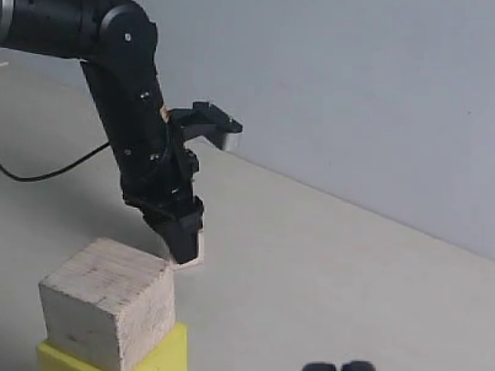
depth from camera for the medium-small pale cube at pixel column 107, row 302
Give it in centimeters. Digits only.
31.2
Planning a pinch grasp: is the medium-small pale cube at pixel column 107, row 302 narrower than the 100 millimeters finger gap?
Yes.
